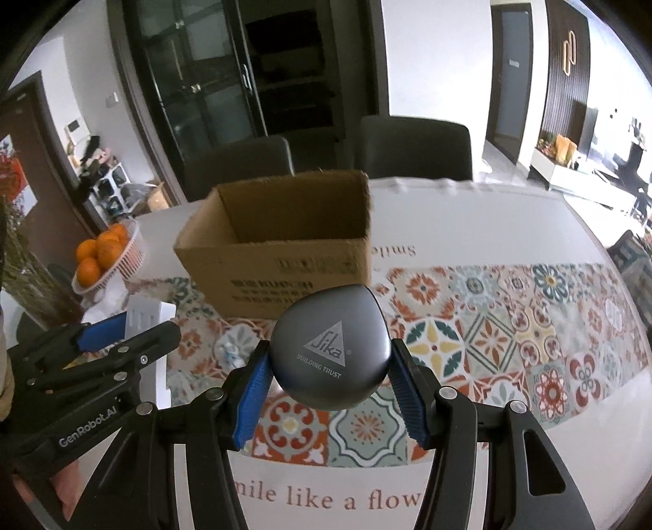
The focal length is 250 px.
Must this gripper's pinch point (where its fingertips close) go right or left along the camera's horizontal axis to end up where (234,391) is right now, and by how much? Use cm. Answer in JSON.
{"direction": "left", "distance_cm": 3.3}

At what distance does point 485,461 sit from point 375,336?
0.28 meters

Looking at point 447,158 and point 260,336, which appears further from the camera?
point 447,158

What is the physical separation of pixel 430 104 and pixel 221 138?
1291 mm

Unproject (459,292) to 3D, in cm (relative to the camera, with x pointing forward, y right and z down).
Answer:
(35.7, 20.4, 1.8)

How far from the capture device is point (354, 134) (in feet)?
4.67

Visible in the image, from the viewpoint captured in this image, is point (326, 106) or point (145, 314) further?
point (326, 106)

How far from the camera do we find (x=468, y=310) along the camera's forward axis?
0.34 m

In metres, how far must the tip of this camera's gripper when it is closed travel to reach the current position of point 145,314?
0.12

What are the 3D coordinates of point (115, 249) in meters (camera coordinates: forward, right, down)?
(0.405, -0.475, -0.069)

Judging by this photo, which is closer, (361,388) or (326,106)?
(361,388)

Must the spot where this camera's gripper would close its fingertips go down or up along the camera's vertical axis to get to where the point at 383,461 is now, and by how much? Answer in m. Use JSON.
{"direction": "down", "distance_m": 0.169}

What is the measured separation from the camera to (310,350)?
9.7 centimetres

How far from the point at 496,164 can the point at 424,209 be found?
102.09 inches

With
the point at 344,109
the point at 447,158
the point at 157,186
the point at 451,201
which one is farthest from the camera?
the point at 157,186

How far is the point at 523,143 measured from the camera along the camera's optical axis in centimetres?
182.3

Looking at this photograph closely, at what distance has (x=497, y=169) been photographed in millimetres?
2053

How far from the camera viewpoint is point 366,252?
0.24 m

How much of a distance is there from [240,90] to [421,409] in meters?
1.63

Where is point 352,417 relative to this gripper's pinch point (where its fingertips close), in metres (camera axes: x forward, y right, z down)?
(0.137, 0.026, 0.126)

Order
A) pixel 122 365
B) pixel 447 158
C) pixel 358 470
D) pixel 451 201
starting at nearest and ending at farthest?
pixel 122 365
pixel 358 470
pixel 451 201
pixel 447 158

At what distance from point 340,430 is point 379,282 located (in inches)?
8.91

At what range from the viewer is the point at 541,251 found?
38.4cm

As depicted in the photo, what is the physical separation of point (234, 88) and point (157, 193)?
2.974 feet

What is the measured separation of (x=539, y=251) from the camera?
1.264 ft

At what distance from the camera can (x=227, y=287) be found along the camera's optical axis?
0.31 meters

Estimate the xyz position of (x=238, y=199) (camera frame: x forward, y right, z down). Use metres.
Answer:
(0.365, -0.145, -0.129)
